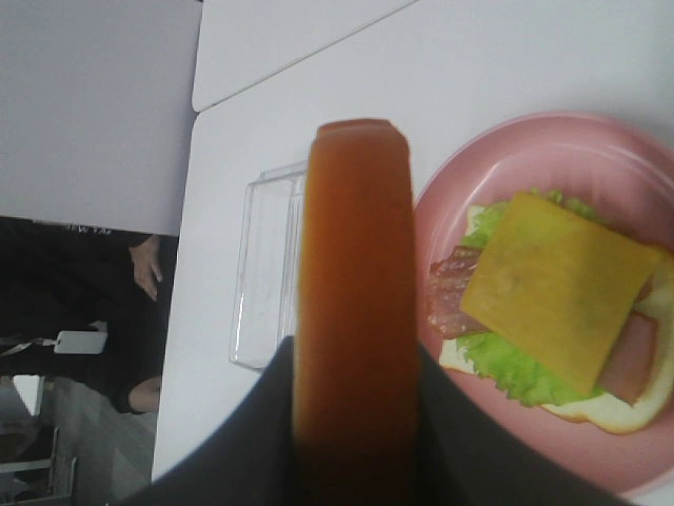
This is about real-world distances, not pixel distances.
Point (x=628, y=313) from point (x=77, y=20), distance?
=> It's about 81.1 centimeters.
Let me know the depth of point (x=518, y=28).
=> It's about 36.5 centimeters away.
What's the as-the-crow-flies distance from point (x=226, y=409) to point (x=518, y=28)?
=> It's about 50.3 centimeters.
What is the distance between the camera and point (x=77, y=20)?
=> I'd estimate 77.2 centimeters.
